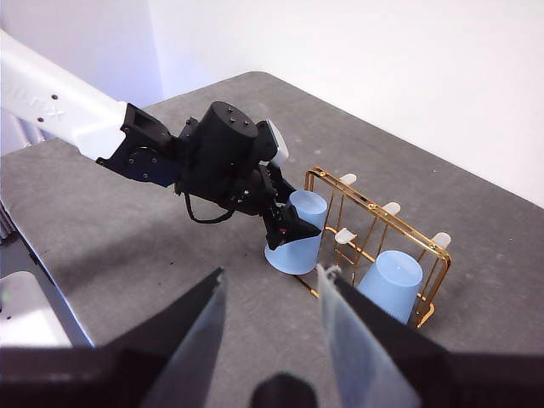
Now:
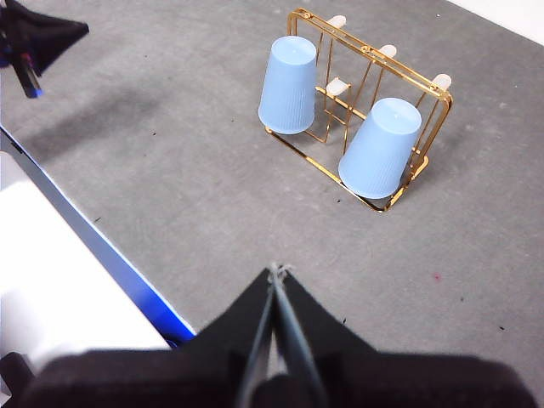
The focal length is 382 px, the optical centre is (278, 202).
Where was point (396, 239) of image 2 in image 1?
hidden
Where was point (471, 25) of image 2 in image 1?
[464, 181]
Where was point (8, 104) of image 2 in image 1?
[42, 227]
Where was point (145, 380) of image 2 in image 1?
on the gripper
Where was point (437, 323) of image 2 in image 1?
out of view
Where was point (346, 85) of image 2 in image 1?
[353, 235]
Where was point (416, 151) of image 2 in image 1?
[422, 298]
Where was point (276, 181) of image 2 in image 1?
[283, 318]
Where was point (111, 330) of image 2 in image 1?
out of view
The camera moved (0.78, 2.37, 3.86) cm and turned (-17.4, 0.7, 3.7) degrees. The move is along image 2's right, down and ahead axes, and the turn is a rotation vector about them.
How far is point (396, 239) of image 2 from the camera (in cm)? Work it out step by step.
Same point in image 1: hidden, so can't triangulate
Depth by eye ≈ 50.6 cm
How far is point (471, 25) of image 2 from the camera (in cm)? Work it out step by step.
Same point in image 1: (464, 181)
Lens distortion: small
Without the rotation = (464, 181) rotated by (17.4, -0.7, -3.7) degrees = (465, 46)
Parallax in y = 46 − 25 = 21 px
Pixels from centre = 46 − 202 = -156 px
Depth = (focal length × move down − pixels from centre × move ahead) / parallax = (382 × 2.37 − (-156) × 3.86) / 21 = (905.34 − (-602.16)) / 21 = 1507.5 / 21 = 71.8 cm
